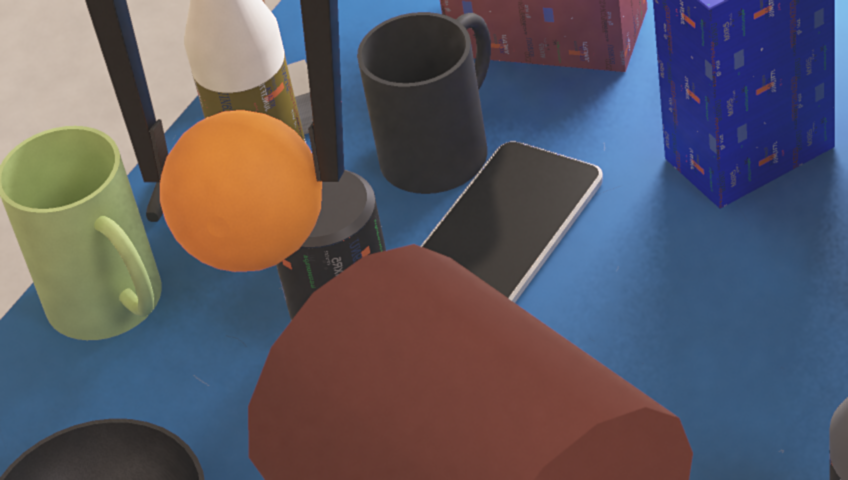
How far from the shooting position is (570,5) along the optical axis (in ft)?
4.699

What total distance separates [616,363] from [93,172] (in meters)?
0.355

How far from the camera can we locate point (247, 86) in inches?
52.07

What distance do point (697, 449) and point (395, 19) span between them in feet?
1.180

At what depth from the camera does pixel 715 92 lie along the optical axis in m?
1.285

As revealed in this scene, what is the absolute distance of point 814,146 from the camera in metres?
1.368

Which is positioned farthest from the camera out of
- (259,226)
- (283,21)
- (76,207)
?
(283,21)

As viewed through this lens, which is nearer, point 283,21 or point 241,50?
point 241,50

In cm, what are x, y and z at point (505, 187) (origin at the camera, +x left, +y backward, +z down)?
(-5.3, -138.5, -3.4)

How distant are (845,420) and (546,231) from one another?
342mm

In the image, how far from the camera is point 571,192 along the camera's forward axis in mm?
1373

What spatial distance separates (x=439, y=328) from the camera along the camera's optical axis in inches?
23.25

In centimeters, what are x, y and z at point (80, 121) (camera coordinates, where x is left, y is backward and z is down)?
(44.1, -271.3, -15.2)

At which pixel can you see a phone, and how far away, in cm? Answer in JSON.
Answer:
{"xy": [514, 215], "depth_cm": 136.5}

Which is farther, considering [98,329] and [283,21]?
[283,21]

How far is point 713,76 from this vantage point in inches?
50.23

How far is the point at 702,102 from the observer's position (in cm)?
130.5

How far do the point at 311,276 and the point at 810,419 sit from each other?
301mm
